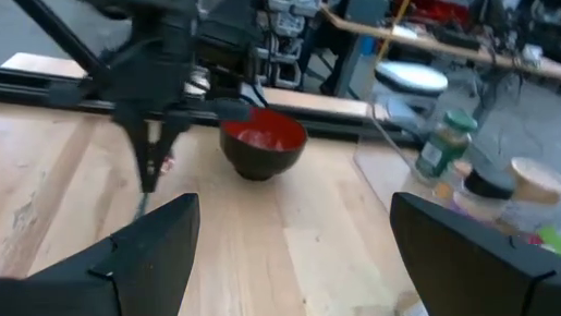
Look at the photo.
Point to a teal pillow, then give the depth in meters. The camera can't see the teal pillow from here.
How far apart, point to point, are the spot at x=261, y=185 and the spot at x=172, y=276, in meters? Around 0.373 meters
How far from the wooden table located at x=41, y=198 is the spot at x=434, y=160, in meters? Around 0.506 meters
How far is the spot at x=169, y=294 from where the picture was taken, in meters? Around 0.082 meters
